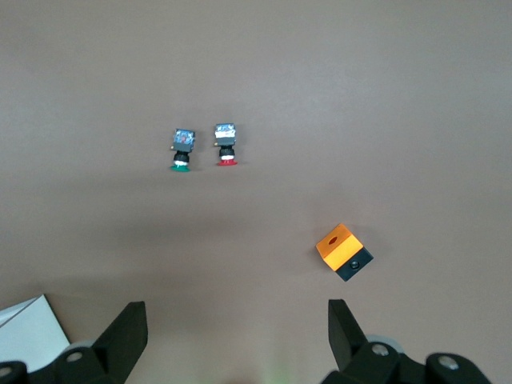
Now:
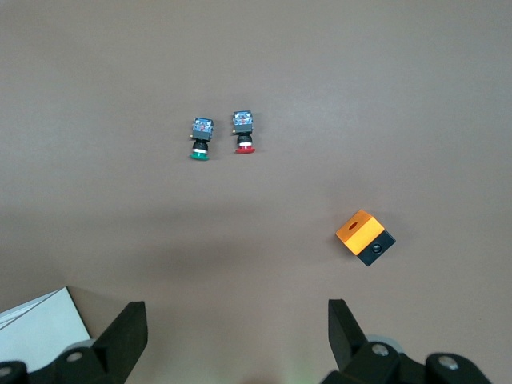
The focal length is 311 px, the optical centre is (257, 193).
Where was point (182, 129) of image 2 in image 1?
[163, 140]
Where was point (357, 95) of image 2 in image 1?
[342, 110]
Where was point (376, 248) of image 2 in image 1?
[354, 264]
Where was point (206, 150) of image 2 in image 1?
[186, 162]
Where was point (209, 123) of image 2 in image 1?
[190, 135]
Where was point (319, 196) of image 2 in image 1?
[301, 209]
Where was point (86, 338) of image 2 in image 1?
[66, 343]
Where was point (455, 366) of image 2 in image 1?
on the gripper
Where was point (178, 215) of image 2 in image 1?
[158, 225]
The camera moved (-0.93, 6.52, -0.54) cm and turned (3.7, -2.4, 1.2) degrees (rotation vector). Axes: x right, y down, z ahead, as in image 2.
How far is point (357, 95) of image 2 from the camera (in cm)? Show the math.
Same point in image 1: (342, 110)
Lens distortion: small
Without the rotation = (342, 110) rotated by (-3.7, 2.4, -1.2) degrees = (353, 128)
Parallax in y = 128 - 95 = 33 px
Pixels from centre = 128 - 193 = -65 px
Depth = (focal length · move down - pixels from centre · move ahead) / parallax = (311 · 6.52 - (-65) · (-0.54)) / 33 = (2027.72 - 35.1) / 33 = 1992.62 / 33 = 60.4 cm
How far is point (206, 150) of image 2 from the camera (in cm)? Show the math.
Same point in image 1: (186, 162)
Lens distortion: small
Without the rotation = (186, 162) rotated by (-3.7, 2.4, -1.2) degrees = (199, 184)
Parallax in y = 184 - 150 = 34 px
Pixels from centre = 184 - 193 = -9 px
Depth = (focal length · move down - pixels from centre · move ahead) / parallax = (311 · 6.52 - (-9) · (-0.54)) / 34 = (2027.72 - 4.86) / 34 = 2022.86 / 34 = 59.5 cm
